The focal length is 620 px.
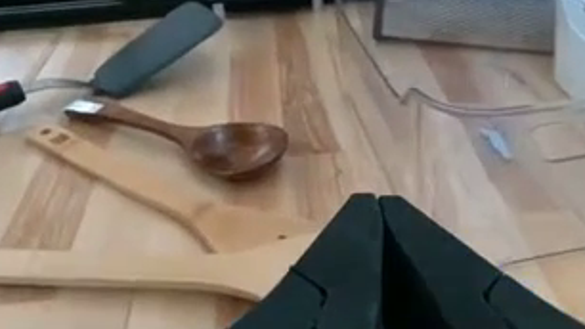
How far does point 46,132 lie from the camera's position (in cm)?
48.8

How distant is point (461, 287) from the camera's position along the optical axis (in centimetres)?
7.0

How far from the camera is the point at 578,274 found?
331 millimetres

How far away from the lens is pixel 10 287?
1.169 ft

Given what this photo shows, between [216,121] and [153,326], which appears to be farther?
[216,121]

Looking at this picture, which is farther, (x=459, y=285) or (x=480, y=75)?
(x=480, y=75)

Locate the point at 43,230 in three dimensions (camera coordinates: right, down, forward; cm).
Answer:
(-15.4, 4.0, 39.5)

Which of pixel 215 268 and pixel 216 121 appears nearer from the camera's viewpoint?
pixel 215 268

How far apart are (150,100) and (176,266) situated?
0.724ft

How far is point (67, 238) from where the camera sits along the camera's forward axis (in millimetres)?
387

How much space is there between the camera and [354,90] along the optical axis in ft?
1.69

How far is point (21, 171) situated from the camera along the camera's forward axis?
0.45 m

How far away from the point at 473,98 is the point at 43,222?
327 mm

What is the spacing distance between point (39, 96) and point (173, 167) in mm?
180

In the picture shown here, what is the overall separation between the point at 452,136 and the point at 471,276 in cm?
22.7

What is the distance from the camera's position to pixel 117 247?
0.38 m

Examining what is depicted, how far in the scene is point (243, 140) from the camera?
43.2cm

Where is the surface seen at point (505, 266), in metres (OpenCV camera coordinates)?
(0.117, 0.055, 0.340)

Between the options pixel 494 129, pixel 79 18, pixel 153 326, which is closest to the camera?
pixel 494 129

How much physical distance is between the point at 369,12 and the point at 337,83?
0.15 meters

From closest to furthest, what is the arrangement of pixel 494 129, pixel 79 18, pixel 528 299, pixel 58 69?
pixel 528 299 < pixel 494 129 < pixel 58 69 < pixel 79 18

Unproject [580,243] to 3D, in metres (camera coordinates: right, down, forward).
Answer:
(0.164, 0.045, 0.350)

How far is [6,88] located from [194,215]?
221 mm
